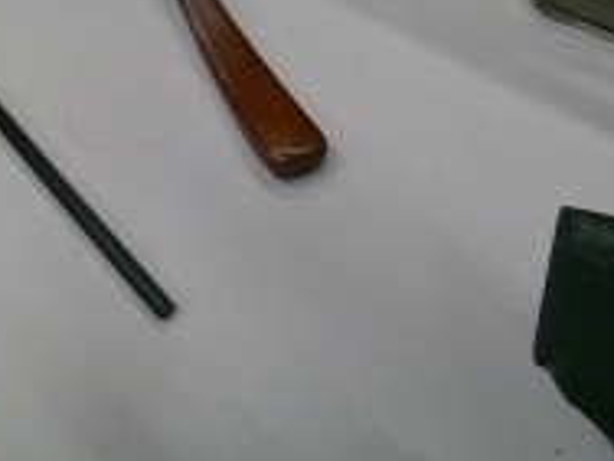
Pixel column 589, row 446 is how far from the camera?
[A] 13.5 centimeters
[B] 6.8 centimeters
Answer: [A]
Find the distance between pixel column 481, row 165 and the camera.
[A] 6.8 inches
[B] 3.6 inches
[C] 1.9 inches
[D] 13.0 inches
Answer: [A]
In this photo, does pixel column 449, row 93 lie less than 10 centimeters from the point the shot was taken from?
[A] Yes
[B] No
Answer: [B]
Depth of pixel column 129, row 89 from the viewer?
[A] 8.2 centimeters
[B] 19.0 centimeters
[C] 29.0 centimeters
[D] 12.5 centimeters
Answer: [B]
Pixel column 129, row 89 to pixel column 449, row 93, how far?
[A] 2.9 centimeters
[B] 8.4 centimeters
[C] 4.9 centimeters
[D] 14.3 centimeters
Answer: [B]
